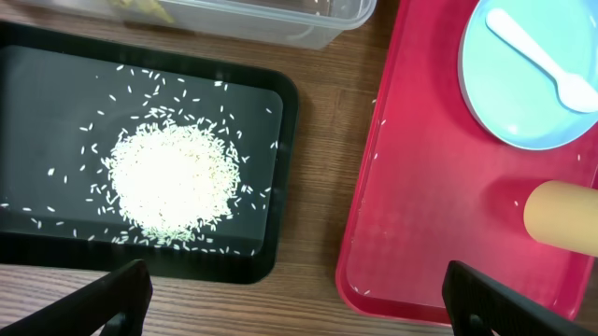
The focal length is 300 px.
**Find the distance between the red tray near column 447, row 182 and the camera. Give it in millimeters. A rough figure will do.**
325 mm

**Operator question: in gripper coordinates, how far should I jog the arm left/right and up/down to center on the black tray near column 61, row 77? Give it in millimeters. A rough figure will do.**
left by 208 mm, up by 28 mm

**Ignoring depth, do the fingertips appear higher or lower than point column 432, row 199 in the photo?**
lower

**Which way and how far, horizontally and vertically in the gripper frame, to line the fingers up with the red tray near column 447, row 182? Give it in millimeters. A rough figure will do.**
right by 159 mm, down by 84 mm

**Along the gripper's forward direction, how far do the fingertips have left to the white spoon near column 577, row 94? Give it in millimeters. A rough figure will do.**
257 mm

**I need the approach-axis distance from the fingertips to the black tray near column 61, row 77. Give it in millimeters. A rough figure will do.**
199 mm

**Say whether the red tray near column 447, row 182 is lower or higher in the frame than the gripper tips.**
higher

